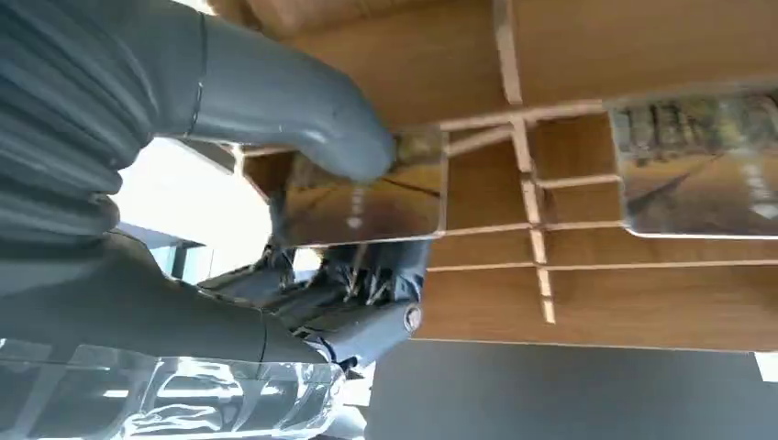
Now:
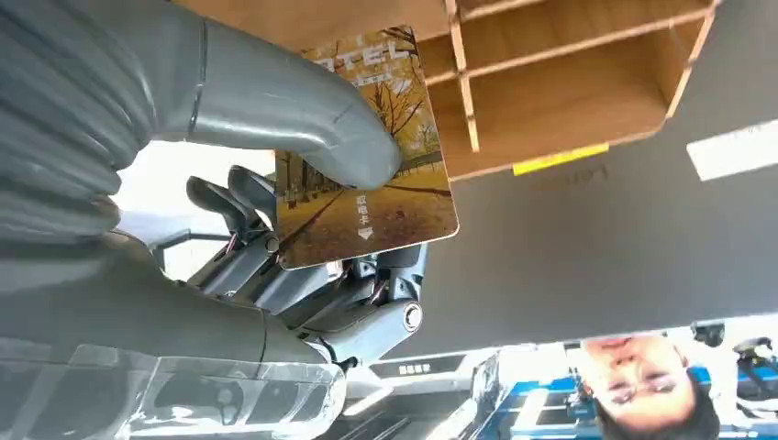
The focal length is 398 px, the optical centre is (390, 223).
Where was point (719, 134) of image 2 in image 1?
out of view
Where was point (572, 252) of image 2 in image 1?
[593, 423]
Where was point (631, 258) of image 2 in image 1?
out of view
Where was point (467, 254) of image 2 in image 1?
[478, 388]
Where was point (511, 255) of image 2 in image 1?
[525, 404]
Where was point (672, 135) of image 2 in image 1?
hidden
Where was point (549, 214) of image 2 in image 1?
[575, 370]
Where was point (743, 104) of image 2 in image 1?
out of view
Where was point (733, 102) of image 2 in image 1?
out of view
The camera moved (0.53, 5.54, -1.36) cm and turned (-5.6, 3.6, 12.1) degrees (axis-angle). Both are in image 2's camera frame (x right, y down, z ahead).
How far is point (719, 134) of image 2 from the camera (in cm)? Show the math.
Match in image 1: out of view, so can't triangulate
Depth by eye ≈ 27.4 cm
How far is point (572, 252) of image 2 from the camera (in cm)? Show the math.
Match in image 1: (593, 423)
Lens distortion: small
With the camera's turn undone = (593, 423) rotated by (5.6, -3.6, -12.1) degrees = (586, 331)
Disparity in y = 331 - 252 = 79 px
Pixels from centre = 331 - 223 = 108 px
Depth = (focal length * move down - pixels from centre * move ahead) / disparity = (398 * 5.54 - 108 * (-1.36)) / 79 = (2204.92 - (-146.88)) / 79 = 2351.8 / 79 = 29.8 cm
